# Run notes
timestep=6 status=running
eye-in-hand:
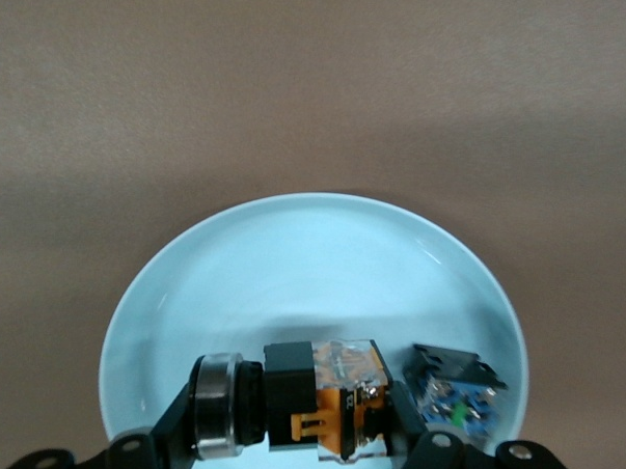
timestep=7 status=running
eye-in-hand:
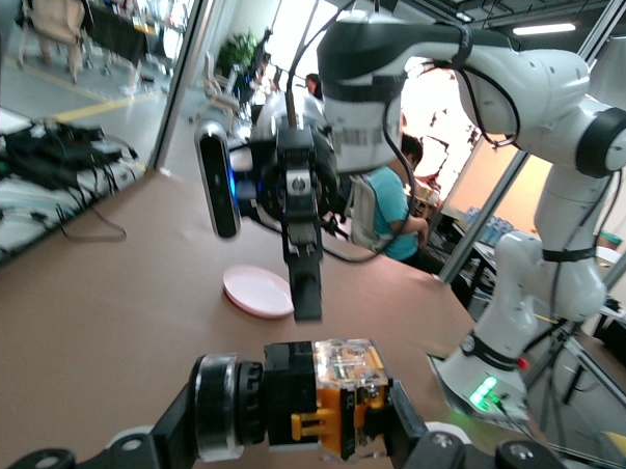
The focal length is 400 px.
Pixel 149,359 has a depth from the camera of 678 mm.
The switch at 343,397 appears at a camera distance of 126 mm.
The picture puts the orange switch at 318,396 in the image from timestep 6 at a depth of 129 mm.
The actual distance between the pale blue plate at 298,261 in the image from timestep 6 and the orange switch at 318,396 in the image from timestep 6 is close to 62 mm.
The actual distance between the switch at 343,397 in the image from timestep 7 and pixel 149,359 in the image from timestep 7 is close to 642 mm.
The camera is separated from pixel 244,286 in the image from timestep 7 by 968 mm.
